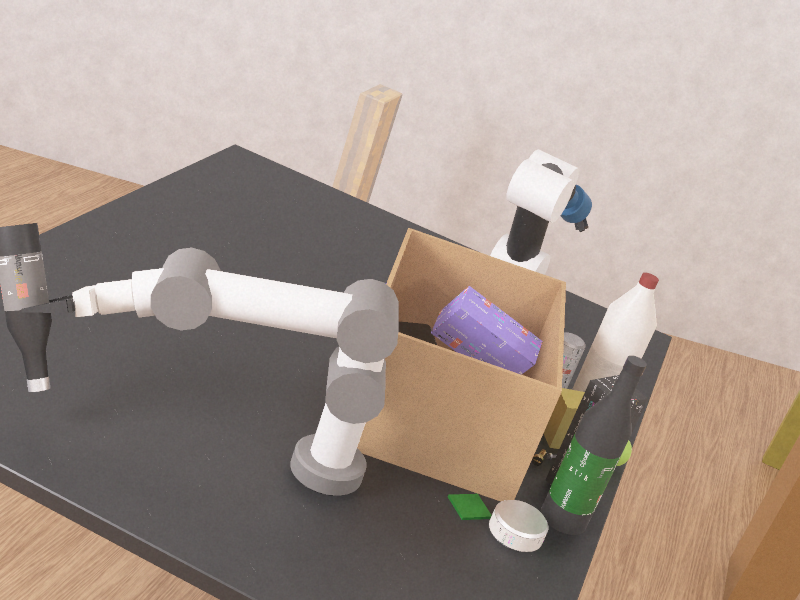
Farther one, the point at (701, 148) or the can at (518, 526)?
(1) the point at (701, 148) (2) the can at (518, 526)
(1)
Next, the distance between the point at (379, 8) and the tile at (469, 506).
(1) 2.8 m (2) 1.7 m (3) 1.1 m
(1)
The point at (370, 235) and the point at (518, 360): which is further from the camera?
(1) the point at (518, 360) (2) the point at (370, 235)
(2)
